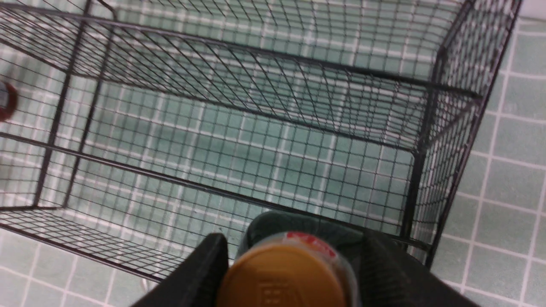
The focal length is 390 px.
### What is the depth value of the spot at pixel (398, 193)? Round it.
0.38 m

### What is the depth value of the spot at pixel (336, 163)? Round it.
0.39 m

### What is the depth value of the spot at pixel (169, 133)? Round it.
0.43 m

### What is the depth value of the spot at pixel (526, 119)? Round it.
0.36 m

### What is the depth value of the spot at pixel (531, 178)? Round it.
0.36 m

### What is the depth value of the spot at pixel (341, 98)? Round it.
0.40 m

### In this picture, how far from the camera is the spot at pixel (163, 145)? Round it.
0.43 m

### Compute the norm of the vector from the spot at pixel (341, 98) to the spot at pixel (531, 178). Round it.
0.19 m

